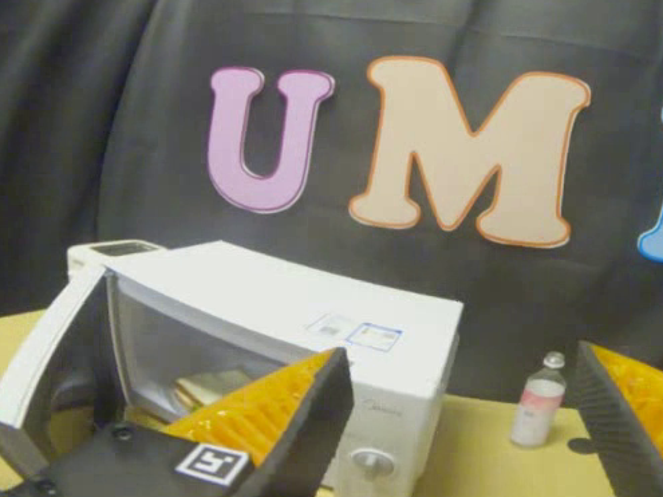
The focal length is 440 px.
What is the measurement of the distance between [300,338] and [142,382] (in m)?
0.294

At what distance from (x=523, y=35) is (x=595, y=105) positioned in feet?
0.571

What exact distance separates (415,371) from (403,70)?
520mm

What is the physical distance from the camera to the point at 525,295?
24.85 inches

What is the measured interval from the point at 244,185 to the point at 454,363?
0.522 meters

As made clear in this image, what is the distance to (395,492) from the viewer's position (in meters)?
0.383

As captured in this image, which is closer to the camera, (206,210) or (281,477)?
(281,477)

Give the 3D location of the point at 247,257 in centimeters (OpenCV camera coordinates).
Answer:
(-13.5, 2.0, 67.3)

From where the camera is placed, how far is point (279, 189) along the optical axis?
0.768 m

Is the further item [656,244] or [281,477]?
[656,244]

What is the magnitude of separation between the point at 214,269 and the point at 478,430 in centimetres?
48.2

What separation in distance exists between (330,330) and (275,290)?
0.419ft

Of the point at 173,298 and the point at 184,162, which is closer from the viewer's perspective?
the point at 173,298

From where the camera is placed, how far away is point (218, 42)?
754 mm

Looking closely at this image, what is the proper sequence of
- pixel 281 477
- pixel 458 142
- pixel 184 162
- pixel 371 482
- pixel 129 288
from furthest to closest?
pixel 184 162
pixel 458 142
pixel 129 288
pixel 371 482
pixel 281 477

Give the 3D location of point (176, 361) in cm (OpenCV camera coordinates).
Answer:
(-22.1, 17.8, 54.7)

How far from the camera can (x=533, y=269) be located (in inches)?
24.29

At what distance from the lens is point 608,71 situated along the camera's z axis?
1.626 ft

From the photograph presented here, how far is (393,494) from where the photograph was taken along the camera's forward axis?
385 mm

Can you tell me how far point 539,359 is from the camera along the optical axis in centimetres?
64.7

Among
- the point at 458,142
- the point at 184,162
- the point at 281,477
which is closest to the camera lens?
the point at 281,477

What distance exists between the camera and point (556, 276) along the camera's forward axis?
0.605m

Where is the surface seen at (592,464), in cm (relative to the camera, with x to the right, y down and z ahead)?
(34.7, 40.1, 49.0)
